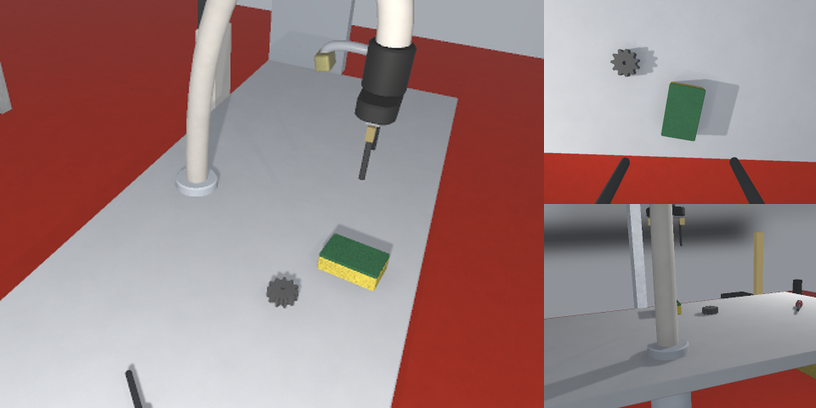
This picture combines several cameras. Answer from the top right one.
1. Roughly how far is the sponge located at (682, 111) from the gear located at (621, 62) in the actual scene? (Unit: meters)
0.151 meters
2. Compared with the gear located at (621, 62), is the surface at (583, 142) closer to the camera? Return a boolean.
false
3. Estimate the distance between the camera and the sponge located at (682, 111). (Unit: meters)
0.337 meters
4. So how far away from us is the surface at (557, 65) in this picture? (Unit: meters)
0.354 meters
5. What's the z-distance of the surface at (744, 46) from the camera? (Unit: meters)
0.346 meters
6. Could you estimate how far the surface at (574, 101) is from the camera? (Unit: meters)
0.369 meters
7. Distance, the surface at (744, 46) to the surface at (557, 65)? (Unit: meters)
0.381 meters
